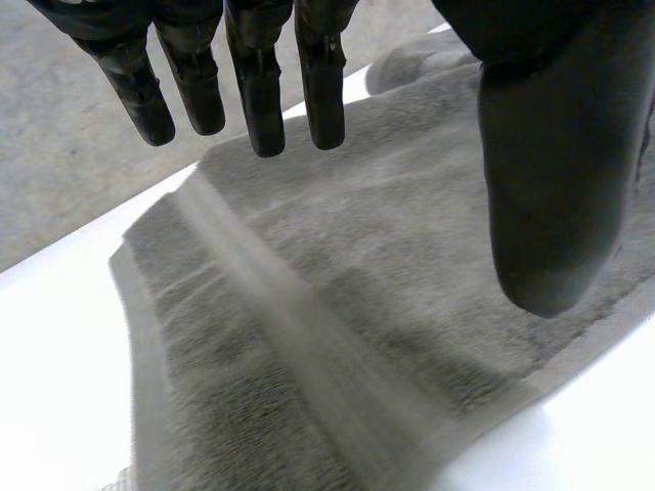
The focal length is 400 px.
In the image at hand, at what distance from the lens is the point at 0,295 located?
0.51m

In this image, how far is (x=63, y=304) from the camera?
0.43 meters

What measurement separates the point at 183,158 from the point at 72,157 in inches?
6.44

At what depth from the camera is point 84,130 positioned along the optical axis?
598 mm

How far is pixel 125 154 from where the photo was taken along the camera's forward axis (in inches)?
25.05

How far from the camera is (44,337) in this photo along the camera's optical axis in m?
0.39

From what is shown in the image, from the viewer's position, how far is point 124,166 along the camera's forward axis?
2.098ft

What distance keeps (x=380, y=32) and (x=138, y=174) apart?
0.56 meters

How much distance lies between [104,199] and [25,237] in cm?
12.2

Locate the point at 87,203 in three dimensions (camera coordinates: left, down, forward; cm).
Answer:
(37.7, -7.2, 62.4)

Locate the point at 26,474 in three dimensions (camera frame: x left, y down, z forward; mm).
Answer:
(206, 153, 272)

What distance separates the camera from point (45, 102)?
1.856ft

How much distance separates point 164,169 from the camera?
672 millimetres

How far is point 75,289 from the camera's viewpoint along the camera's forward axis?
44.7 centimetres

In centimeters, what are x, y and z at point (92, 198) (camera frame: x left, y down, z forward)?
(37.1, -7.9, 62.7)

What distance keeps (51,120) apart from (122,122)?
9.2cm
